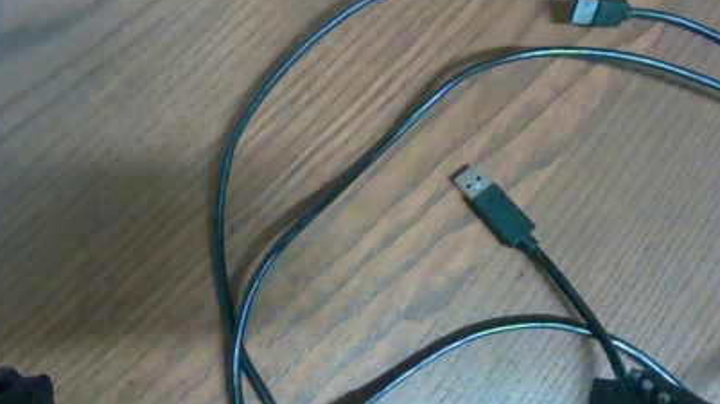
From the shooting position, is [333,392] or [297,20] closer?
[333,392]

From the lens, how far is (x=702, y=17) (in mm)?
310

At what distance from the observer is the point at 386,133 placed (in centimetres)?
27.4

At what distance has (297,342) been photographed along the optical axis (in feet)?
0.802

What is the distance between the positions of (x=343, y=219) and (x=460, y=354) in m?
0.076

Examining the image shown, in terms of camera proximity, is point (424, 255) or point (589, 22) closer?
point (424, 255)

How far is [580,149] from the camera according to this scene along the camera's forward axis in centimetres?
28.2

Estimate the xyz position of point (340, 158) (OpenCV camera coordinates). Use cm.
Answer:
(-1.0, -2.0, 26.8)

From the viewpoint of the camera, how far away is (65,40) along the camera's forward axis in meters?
0.270

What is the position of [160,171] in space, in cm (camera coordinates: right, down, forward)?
(-9.0, -1.4, 25.8)

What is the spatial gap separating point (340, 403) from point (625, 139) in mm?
182

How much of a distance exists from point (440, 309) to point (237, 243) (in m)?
0.092

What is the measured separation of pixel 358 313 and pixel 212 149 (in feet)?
0.322

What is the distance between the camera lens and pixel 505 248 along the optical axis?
0.265m

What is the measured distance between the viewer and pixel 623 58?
29.4 centimetres

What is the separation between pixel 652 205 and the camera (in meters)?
0.278

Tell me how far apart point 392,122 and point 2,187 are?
0.585ft

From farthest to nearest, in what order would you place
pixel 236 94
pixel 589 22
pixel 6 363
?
pixel 589 22
pixel 236 94
pixel 6 363

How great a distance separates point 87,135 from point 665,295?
27.0 centimetres

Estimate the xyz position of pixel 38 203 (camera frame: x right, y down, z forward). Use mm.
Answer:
(-142, 1, 248)

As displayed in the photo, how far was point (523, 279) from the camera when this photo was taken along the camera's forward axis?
10.32 inches

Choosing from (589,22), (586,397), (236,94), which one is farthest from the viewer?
(589,22)

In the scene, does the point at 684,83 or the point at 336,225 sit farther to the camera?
the point at 684,83
